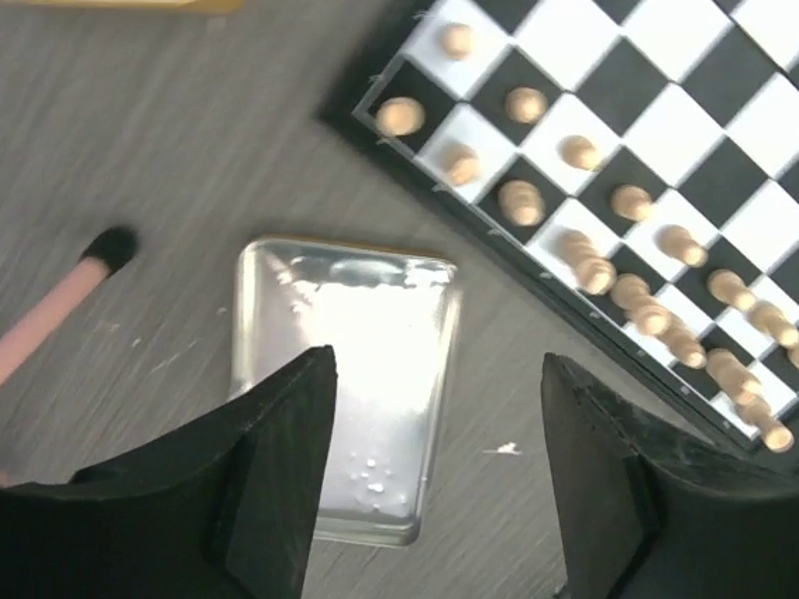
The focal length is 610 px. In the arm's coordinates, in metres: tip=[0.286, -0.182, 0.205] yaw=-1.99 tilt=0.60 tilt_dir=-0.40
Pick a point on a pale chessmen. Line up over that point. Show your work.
Pale chessmen: at (519, 199)
Going straight down, the gripper lands at: (443, 225)
Error right in the picture ≈ 0.037 m
Error up in the picture ≈ 0.019 m
Picture right, in the arm's axes = (cos(yaw), sin(yaw)) = (cos(-1.99), sin(-1.99)) = (-0.407, -0.913)
Picture up, in the arm's axes = (-sin(yaw), cos(yaw)) = (0.913, -0.407)
Move = error right × picture right + error up × picture up = 0.037 × (-0.407, -0.913) + 0.019 × (0.913, -0.407) = (0.002, -0.042) m
Target = tip + move = (0.286, -0.182) + (0.002, -0.042) = (0.288, -0.224) m
Distance to move = √(0.002² + (-0.042)²) = 0.042 m
Lined up already (within 0.02 m)? 0.042 ≥ 0.02, so no
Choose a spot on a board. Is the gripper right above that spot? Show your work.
Board: at (796, 86)
Going straight down, the gripper lands at: (443, 225)
Error right in the picture ≈ 0.168 m
Error up in the picture ≈ 0.072 m
Picture right, in the arm's axes = (cos(yaw), sin(yaw)) = (cos(-1.99), sin(-1.99)) = (-0.407, -0.913)
Picture up, in the arm's axes = (-sin(yaw), cos(yaw)) = (0.913, -0.407)
Move = error right × picture right + error up × picture up = 0.168 × (-0.407, -0.913) + 0.072 × (0.913, -0.407) = (-0.003, -0.183) m
Target = tip + move = (0.286, -0.182) + (-0.003, -0.183) = (0.283, -0.365) m
Distance to move = √((-0.003)² + (-0.183)²) = 0.183 m
Lined up (within 0.02 m)? 0.183 ≥ 0.02, so no
